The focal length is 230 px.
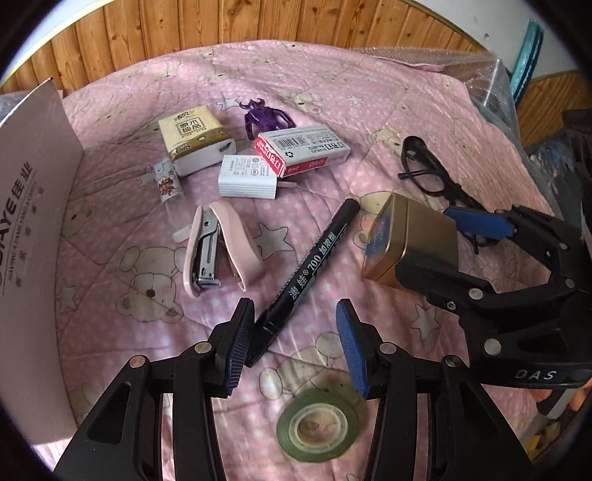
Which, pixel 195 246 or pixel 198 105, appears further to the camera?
pixel 198 105

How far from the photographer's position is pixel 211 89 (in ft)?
0.77

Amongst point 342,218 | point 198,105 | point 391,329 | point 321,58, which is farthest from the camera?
point 321,58

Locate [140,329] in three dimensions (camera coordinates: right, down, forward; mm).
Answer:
(-96, 53, 114)

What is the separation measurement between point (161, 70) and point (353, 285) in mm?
469

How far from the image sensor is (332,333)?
13.1cm

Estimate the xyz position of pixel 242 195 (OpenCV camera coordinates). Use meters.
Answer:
(-0.037, -0.037, 0.164)

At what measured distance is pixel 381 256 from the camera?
4.96 inches

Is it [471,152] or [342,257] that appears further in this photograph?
[471,152]

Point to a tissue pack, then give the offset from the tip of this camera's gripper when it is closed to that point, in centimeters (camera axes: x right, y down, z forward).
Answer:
(194, 138), offset (-8.0, -12.2, 2.8)

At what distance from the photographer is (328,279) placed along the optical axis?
0.15 metres

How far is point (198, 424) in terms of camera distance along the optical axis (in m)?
0.04

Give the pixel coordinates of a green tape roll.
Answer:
(316, 426)

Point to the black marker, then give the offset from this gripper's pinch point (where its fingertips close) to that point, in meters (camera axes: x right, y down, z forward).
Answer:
[310,267], offset (0.011, -0.021, 0.011)

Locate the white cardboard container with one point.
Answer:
(33,259)

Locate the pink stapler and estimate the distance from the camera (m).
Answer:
[237, 239], 0.128 m

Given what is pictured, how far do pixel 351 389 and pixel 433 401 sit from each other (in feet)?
0.22

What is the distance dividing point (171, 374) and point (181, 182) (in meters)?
0.15

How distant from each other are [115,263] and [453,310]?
0.689 feet

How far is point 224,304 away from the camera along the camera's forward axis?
0.13m

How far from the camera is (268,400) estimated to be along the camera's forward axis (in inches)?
4.28

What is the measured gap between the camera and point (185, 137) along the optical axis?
0.16m
